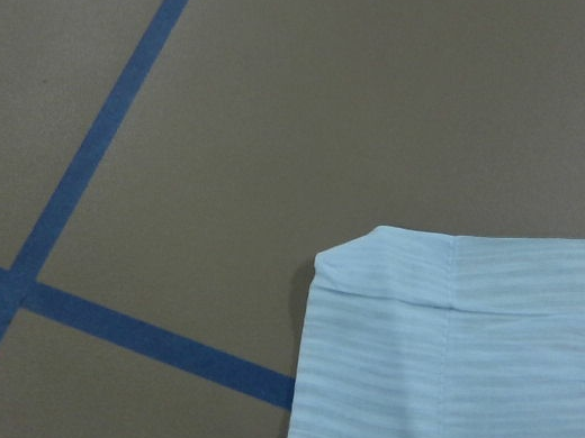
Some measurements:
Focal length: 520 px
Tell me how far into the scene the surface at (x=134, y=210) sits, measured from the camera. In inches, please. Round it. 7 in
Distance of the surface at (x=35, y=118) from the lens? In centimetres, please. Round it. 20 cm
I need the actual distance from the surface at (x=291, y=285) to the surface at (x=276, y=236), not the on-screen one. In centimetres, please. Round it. 2 cm
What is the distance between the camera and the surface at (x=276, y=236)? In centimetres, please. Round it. 19 cm
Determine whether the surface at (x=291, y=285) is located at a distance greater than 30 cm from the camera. nope
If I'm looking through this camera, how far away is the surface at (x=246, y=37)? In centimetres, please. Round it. 22 cm
